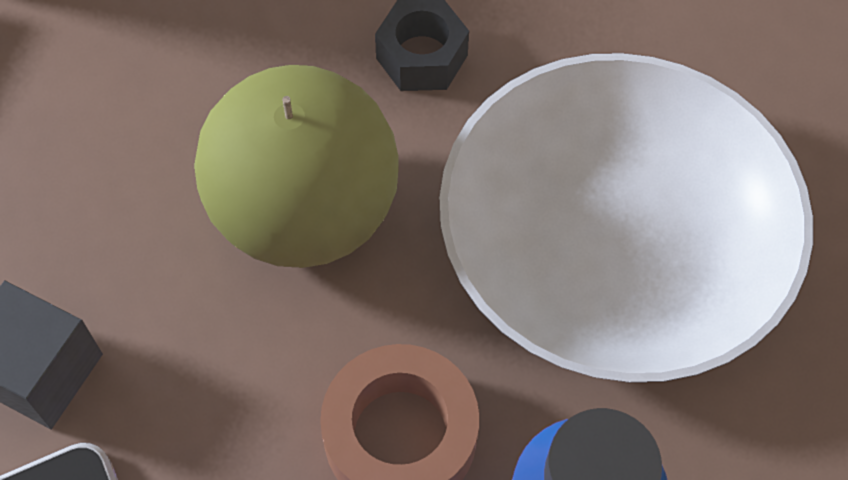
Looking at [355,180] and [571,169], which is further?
[571,169]

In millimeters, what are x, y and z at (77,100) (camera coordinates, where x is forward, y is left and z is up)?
(492, 137, 55)

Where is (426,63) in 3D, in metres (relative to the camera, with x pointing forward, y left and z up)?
(0.480, -0.001, 0.068)

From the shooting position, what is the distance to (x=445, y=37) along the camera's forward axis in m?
0.498

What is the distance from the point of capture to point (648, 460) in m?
0.329

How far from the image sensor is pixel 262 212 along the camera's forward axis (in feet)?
1.347

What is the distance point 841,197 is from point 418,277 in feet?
0.539

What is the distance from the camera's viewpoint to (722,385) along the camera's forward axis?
439 millimetres

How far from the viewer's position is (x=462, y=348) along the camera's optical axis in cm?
44.5

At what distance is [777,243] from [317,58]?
193mm

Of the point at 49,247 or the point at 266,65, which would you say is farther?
the point at 266,65

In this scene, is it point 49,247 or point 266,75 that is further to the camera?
point 49,247

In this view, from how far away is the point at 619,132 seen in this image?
47.8cm

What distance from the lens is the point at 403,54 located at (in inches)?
18.98

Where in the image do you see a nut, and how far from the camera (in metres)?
(422, 24), 0.500 metres

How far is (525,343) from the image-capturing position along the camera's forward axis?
416mm

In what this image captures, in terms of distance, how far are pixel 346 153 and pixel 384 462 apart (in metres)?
0.102

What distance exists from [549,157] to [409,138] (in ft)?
0.181
